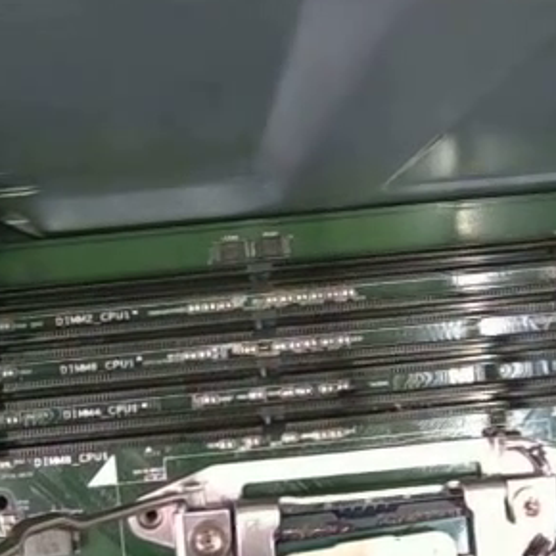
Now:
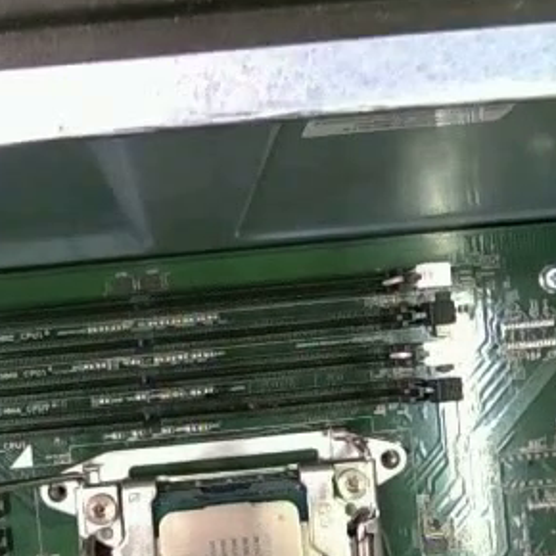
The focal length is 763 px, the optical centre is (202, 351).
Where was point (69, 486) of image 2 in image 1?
[165, 509]
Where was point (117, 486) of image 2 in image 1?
[230, 509]
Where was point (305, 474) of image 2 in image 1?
[470, 493]
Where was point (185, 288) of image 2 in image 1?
[312, 255]
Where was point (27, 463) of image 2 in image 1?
[110, 479]
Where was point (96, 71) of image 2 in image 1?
out of view
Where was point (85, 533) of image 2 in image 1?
out of view
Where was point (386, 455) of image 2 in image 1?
out of view
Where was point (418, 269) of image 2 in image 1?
out of view
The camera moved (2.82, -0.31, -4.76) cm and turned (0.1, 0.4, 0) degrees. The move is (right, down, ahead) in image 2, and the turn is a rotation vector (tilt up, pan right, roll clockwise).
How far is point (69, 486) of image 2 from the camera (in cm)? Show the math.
In image 1: (165, 509)
Lens distortion: small
Without the rotation = (165, 509) rotated by (-0.1, -0.4, 0) degrees = (160, 510)
Parallax in x = 160 − 69 = 91 px
Pixels from centre = 160 − 202 = -42 px
Depth = (focal length × move right − pixels from centre × move ahead) ÷ parallax = (763 × 2.82 − (-42) × (-4.76)) ÷ 91 = (2151.66 − 199.92) ÷ 91 = 1951.74 ÷ 91 = 21.4 cm
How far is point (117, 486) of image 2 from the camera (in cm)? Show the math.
In image 1: (230, 509)
Lens distortion: small
Without the rotation = (230, 509) rotated by (-0.1, -0.4, 0) degrees = (225, 510)
Parallax in x = 225 − 117 = 108 px
Pixels from centre = 225 − 202 = 23 px
Depth = (focal length × move right − pixels from centre × move ahead) ÷ parallax = (763 × 2.82 − 23 × (-4.76)) ÷ 108 = (2151.66 − (-109.48)) ÷ 108 = 2261.14 ÷ 108 = 20.9 cm
